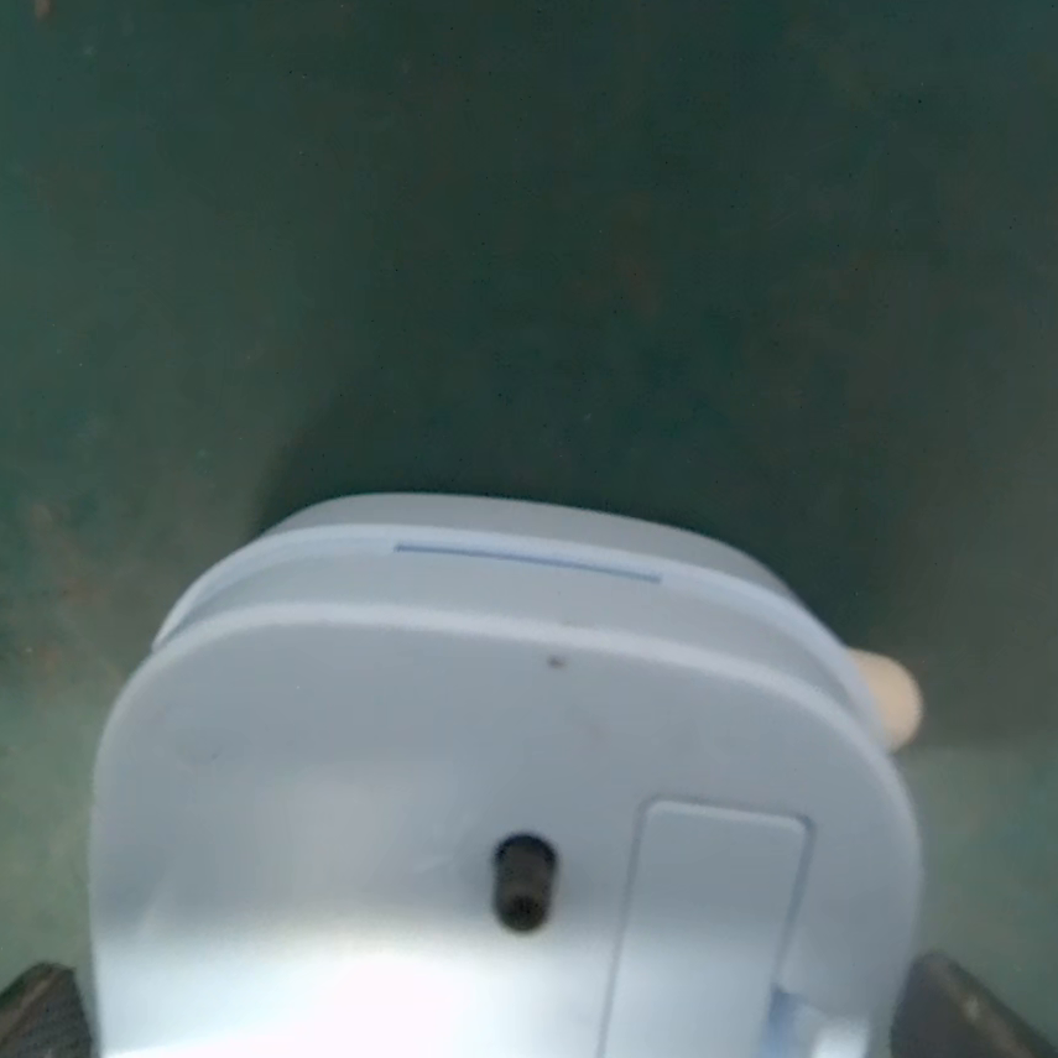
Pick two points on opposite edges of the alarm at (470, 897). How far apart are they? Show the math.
Real size ≈ 8.9 cm
Edges: (88, 897), (921, 897)
Size in pixels = 921 - 88 = 833 px
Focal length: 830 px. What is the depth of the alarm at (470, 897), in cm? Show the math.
Distance = focal length × real size / size in pixels = 830 × 8.9 / 833 = 8.9 cm
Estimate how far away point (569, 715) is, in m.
0.08
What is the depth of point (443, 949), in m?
0.09
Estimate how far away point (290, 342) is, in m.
0.12
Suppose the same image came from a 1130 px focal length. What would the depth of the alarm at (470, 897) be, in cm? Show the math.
Distance = focal length × real size / size in pixels = 1130 × 8.9 / 833 = 12.1 cm
